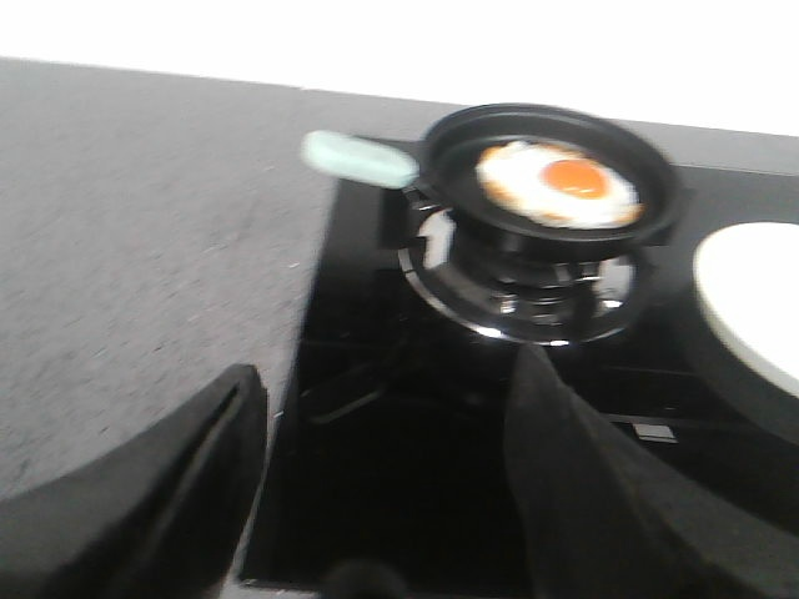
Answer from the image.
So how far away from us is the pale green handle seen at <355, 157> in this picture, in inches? 12.7 inches
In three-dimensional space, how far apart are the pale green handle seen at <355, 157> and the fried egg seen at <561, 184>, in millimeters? 147 millimeters
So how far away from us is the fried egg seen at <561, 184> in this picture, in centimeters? 39.6 centimeters
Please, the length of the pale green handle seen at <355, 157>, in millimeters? 65 millimeters
